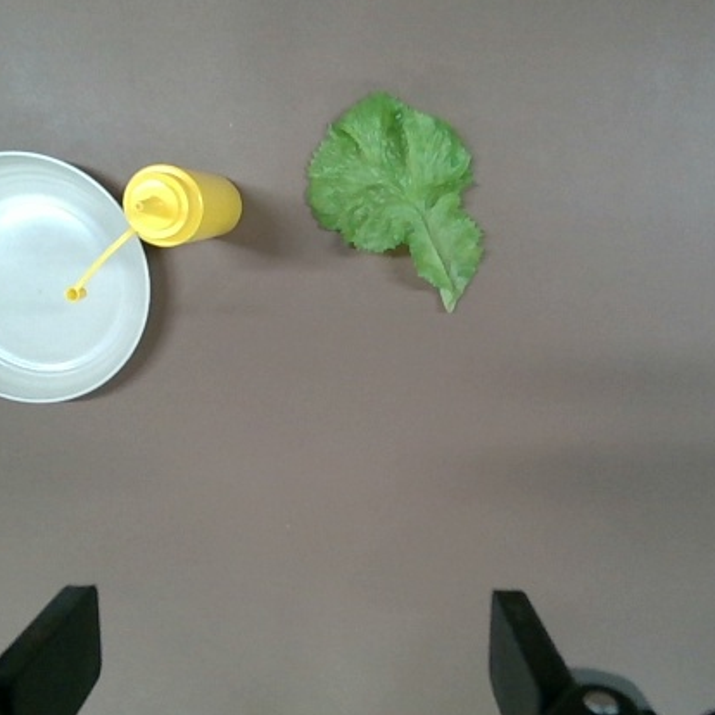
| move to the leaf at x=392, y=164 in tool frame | 5.1 cm right, 16.9 cm up and 36.7 cm forward |
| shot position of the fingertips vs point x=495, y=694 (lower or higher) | higher |
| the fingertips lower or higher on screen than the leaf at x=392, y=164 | lower |
